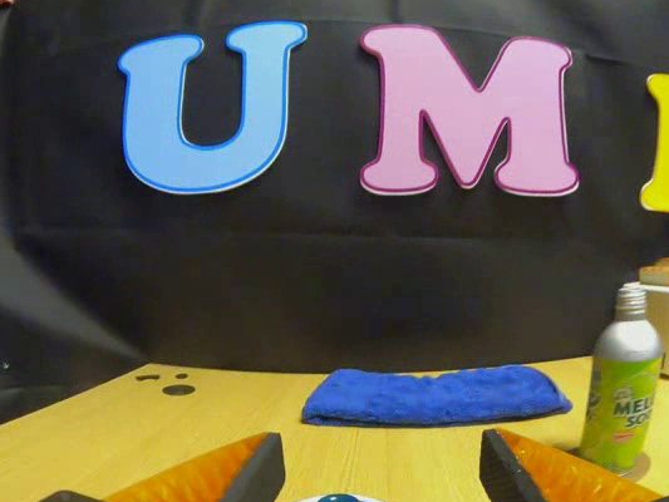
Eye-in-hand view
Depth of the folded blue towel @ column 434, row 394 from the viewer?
50.2 centimetres

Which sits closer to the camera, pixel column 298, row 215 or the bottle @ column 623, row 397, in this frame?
the bottle @ column 623, row 397

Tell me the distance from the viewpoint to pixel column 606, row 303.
60.6 centimetres

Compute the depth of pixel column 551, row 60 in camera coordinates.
56.8 centimetres

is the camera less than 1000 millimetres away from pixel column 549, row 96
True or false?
true

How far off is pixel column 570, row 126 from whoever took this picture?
57.8 centimetres

